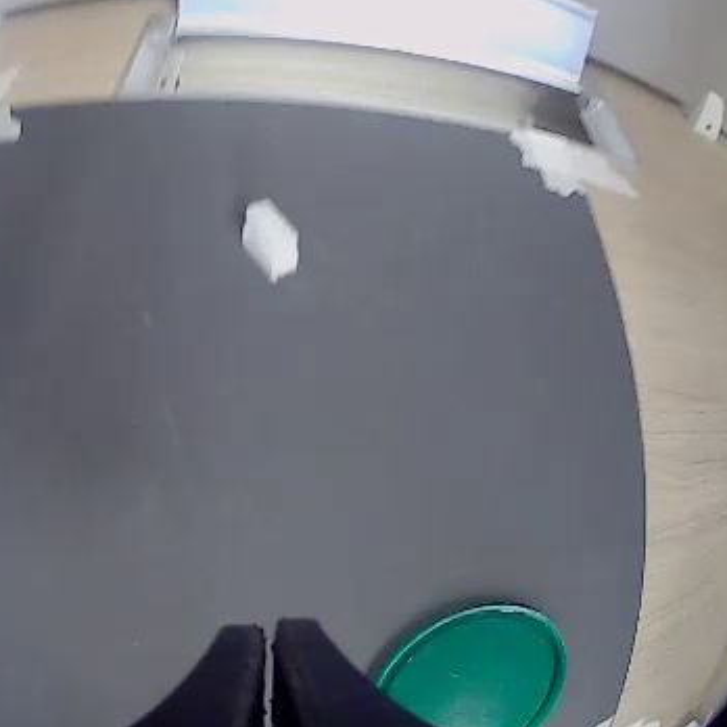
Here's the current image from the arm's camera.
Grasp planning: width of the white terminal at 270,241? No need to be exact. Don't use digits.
Three centimetres.

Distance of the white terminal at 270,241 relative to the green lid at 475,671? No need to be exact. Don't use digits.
Twenty centimetres.

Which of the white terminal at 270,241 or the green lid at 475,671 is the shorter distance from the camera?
The green lid.

